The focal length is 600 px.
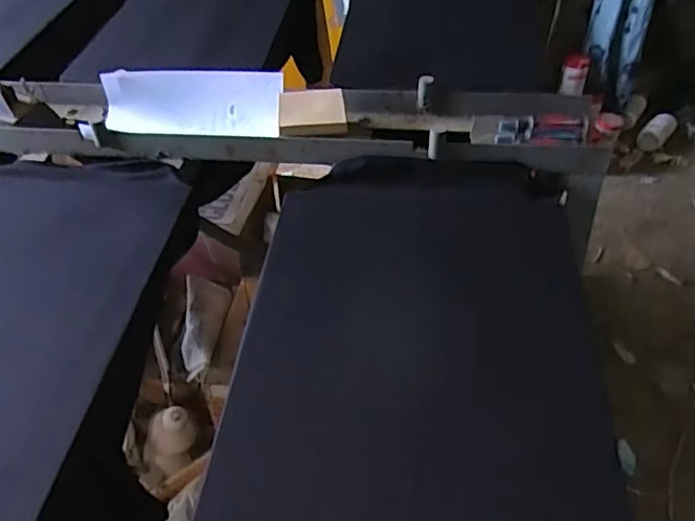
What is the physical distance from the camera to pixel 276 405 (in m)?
0.615

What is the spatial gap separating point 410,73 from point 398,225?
1.345 feet

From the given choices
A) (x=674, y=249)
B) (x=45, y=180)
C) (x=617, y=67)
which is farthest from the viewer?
(x=617, y=67)

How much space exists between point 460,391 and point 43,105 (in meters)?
0.940

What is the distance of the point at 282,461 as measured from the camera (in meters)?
0.591

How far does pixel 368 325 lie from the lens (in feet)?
2.227

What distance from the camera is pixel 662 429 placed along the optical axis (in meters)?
1.585

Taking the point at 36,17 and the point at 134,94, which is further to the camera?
the point at 36,17

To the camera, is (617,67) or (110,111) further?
(617,67)

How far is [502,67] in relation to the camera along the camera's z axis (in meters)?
1.034

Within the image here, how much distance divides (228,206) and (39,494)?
1264 millimetres

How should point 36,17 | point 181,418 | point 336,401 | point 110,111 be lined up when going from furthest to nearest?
point 36,17
point 181,418
point 110,111
point 336,401

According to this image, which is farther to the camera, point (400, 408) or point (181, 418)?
point (181, 418)

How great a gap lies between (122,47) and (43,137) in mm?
415

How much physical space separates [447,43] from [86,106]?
70.9 cm

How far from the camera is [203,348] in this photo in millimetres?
1373

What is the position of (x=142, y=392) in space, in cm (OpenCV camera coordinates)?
(-48.5, 31.4, 140.5)

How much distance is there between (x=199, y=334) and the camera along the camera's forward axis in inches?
54.61

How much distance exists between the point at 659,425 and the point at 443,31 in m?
1.188

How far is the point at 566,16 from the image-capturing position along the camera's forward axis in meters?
2.296

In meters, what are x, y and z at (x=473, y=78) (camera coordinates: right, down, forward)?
(0.218, -0.315, 1.050)

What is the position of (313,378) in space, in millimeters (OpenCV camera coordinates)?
(-36, 125, 634)

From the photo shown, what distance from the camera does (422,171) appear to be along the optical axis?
95.3cm
